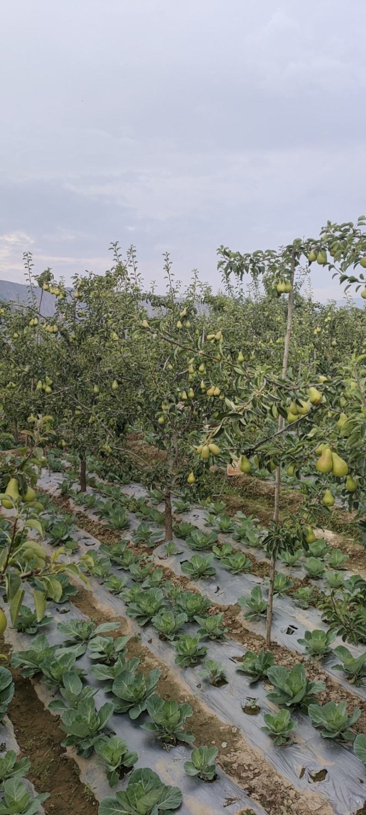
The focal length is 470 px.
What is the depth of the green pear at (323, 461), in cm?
184.7
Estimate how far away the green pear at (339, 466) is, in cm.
182.6
